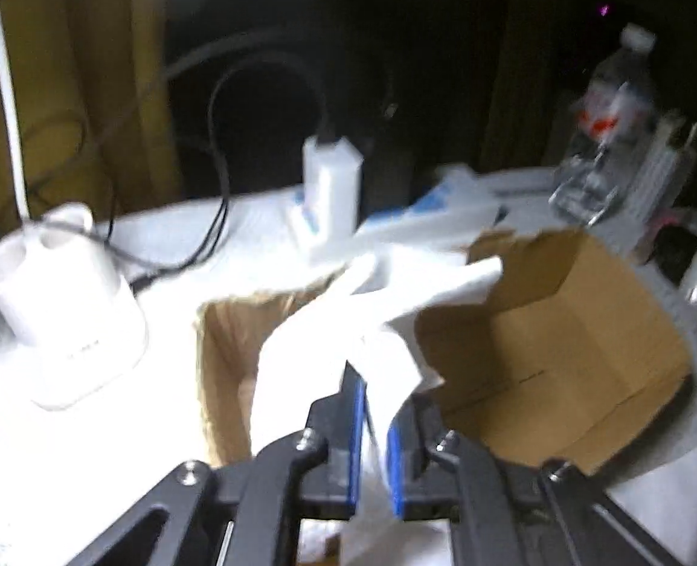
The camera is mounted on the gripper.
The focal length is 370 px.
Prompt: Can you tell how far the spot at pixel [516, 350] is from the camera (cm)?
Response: 23.1

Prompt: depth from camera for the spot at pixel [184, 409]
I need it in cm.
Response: 19.1

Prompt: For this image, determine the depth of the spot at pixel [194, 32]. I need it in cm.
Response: 30.5

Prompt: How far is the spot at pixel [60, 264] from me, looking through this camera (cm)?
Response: 17.3

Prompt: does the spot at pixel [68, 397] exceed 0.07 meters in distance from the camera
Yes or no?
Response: yes

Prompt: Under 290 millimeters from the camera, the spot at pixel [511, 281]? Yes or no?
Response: yes

